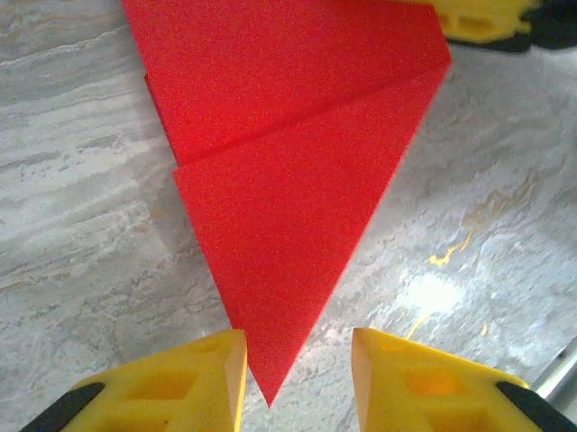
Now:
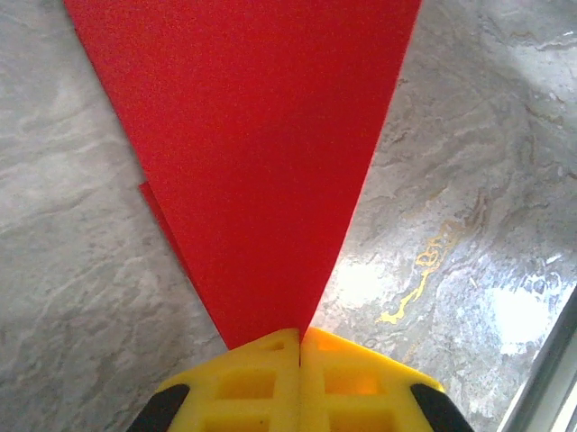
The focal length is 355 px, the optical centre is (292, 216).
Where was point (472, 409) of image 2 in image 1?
[510, 354]
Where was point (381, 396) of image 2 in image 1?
on the gripper
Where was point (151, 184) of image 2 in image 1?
moved
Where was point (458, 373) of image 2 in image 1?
[498, 319]
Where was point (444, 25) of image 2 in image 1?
hidden
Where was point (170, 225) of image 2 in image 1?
moved
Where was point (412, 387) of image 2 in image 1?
on the gripper
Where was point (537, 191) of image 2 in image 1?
out of view
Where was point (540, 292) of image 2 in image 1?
out of view
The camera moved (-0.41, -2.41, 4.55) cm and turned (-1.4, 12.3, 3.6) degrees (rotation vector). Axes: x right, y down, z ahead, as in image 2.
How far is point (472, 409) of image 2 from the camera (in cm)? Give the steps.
Same point in image 1: (510, 354)
Lens distortion: small
Without the rotation = (510, 354) rotated by (1.4, -12.3, -3.6) degrees = (422, 321)
Parallax in y = 321 - 409 = -88 px
Pixels from centre = 321 - 216 = 105 px
Depth = (focal length * move down - pixels from centre * move ahead) / parallax = (355 * (-2.41) - 105 * 4.55) / (-88) = (-855.55 - 477.75) / (-88) = -1333.3 / (-88) = 15.2 cm
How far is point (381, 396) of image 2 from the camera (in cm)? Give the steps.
Same point in image 1: it moves with the camera, so can't triangulate
Depth ~ 6.1 cm
